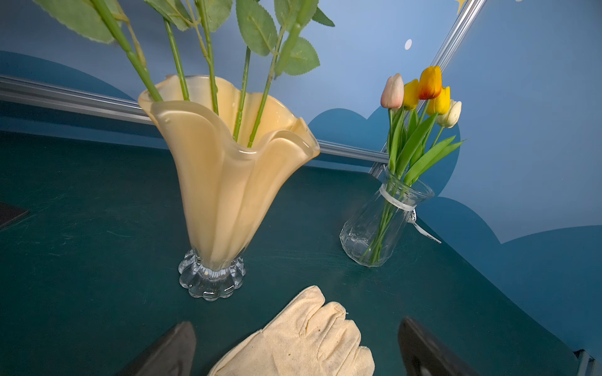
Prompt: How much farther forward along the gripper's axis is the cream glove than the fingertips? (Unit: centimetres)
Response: 10.2

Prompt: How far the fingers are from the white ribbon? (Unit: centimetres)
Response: 33.4

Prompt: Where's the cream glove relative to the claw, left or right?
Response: right

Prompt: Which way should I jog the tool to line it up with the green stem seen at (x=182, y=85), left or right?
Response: left

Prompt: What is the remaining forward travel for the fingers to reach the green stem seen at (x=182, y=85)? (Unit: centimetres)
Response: 13.8

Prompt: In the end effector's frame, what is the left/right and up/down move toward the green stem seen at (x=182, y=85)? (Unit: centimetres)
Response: 9.7 left, 8.9 up

